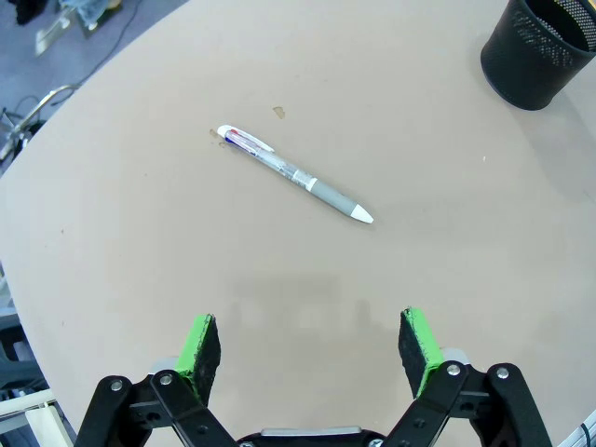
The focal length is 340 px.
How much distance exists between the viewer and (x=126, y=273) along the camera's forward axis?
26.7cm

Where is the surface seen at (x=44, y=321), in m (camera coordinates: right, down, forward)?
(-0.270, 0.099, 0.278)

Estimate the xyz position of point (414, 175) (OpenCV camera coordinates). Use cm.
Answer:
(8.8, -4.0, 24.2)

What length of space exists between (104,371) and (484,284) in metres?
0.337

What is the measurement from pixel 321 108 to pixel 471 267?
0.170m

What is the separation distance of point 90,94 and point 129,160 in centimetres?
10.9

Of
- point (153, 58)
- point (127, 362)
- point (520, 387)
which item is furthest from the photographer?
point (153, 58)

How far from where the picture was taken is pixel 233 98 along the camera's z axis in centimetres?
26.9

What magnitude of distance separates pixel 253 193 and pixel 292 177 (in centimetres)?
3.4

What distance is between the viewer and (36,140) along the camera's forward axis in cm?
30.3

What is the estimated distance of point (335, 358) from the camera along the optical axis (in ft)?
0.775

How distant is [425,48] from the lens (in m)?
0.251

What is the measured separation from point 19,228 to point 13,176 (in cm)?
7.0

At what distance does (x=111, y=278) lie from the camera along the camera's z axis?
269 millimetres

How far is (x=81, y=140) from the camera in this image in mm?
290

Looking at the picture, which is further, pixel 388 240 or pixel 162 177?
pixel 162 177

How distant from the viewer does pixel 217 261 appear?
0.256 m

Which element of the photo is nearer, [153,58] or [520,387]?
[520,387]

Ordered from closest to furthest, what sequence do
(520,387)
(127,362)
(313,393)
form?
(520,387) < (313,393) < (127,362)

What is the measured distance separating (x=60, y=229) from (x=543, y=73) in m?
0.450

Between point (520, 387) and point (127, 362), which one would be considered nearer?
point (520, 387)

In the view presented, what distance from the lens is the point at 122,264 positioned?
26.8 cm

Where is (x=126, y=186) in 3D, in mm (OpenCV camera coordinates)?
(-154, -38, 276)
